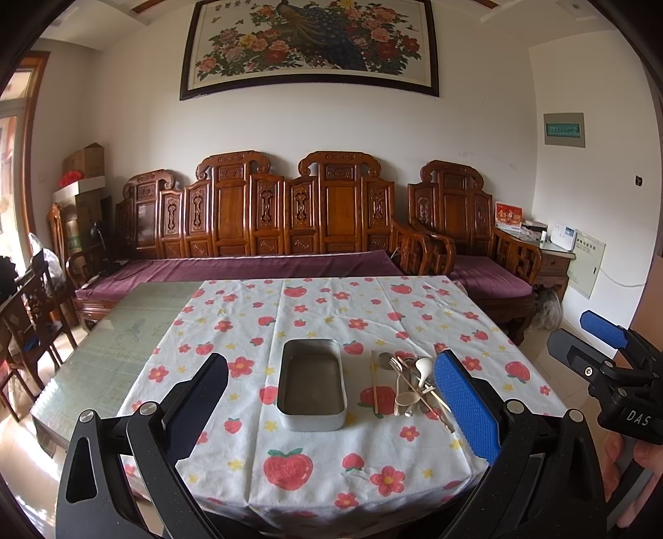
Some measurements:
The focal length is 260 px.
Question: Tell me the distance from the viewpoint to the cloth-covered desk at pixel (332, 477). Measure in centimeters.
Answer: 31.3

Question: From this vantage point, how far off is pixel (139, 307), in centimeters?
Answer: 73.7

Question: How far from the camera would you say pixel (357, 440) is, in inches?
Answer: 14.9

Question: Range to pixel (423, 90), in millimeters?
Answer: 1286

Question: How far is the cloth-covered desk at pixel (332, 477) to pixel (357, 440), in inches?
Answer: 3.3

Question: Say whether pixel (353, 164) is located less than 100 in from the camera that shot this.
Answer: Yes.

